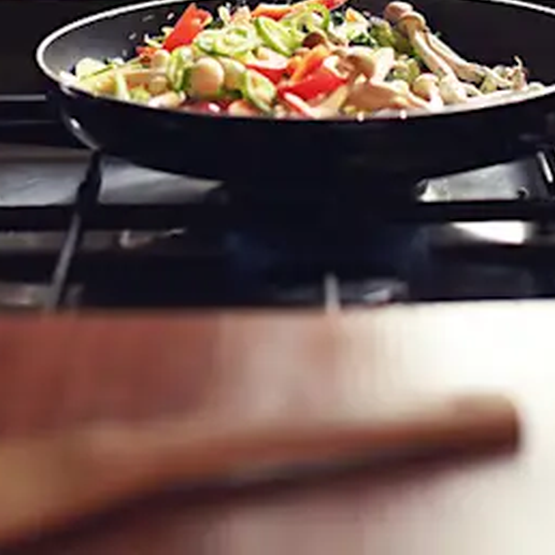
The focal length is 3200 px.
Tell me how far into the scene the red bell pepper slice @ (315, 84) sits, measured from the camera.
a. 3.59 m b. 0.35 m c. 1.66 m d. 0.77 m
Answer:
c.
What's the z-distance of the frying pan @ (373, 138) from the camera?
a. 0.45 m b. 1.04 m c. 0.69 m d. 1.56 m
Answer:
d.
